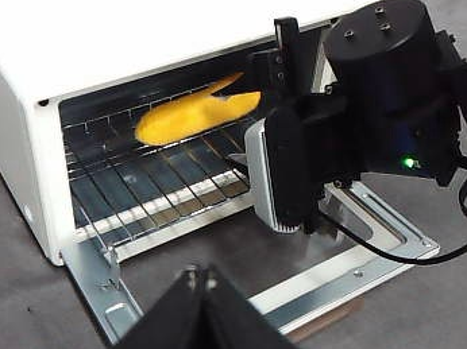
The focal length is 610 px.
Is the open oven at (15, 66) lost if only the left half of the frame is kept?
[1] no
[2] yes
[1]
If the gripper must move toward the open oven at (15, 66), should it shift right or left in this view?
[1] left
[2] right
[1]
